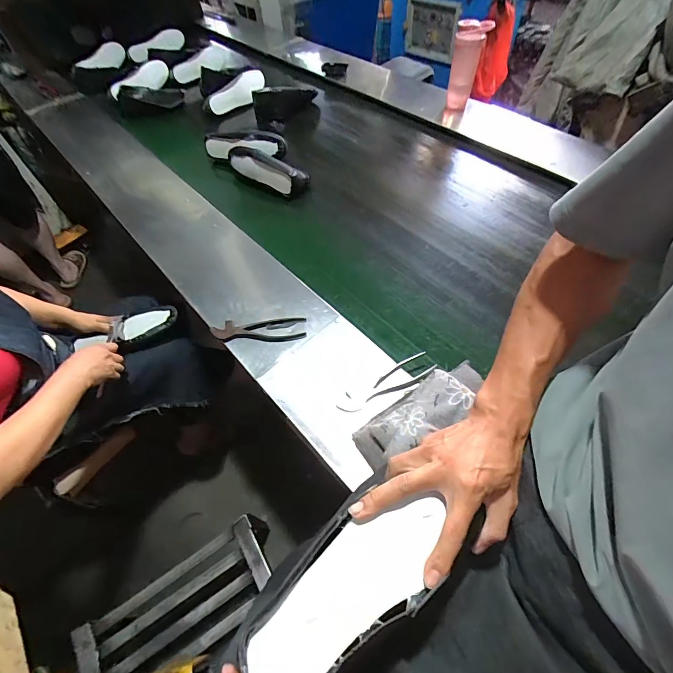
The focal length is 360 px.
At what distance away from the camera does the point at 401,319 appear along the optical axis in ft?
2.565

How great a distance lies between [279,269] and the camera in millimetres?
844

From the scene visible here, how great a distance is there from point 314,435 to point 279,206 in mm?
688

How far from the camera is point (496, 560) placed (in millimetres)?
378

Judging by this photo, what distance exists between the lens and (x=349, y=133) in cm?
119.5

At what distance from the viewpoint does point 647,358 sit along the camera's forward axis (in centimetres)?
25.0

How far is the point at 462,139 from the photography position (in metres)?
1.152

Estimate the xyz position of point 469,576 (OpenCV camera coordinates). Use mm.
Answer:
(142, 255, 379)

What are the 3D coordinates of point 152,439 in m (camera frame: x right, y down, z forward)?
(-0.582, 0.326, 1.127)

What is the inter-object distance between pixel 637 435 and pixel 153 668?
1.077 metres

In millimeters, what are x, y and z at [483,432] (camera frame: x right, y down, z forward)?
(155, 101, 374)

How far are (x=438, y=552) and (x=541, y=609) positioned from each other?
12.2 centimetres

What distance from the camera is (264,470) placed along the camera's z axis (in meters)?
1.261

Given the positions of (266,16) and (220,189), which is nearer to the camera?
(220,189)

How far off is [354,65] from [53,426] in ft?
5.255

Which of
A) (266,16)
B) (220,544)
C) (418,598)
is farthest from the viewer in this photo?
(266,16)

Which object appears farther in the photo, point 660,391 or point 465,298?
point 465,298

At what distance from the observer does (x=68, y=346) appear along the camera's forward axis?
0.891 metres

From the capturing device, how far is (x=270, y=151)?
1.052 m

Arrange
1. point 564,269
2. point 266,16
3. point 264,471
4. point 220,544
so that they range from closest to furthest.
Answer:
point 564,269 → point 220,544 → point 264,471 → point 266,16

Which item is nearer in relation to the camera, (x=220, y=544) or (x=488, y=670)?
(x=488, y=670)

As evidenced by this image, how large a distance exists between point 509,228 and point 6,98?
226.8 centimetres

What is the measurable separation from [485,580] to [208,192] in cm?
128.6
